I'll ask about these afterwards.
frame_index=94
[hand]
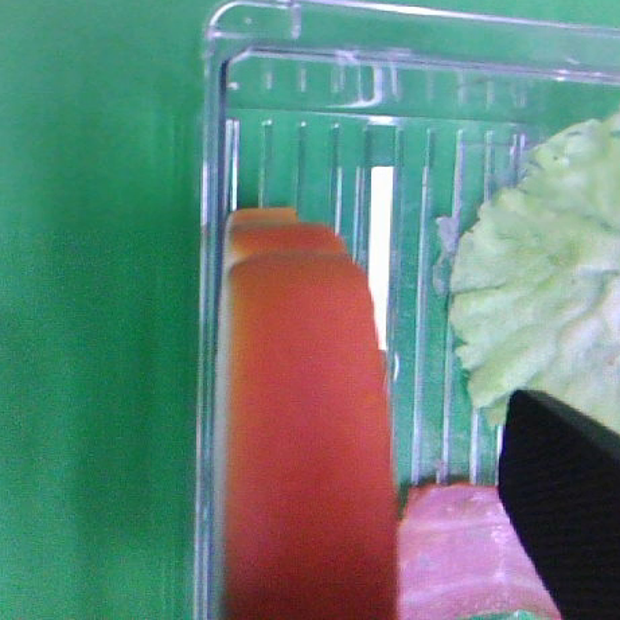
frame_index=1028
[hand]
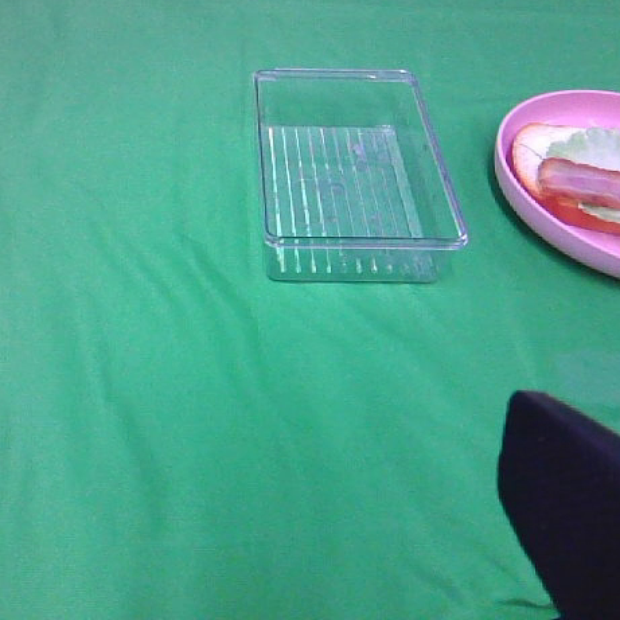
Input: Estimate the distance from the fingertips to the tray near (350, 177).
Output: 441 mm
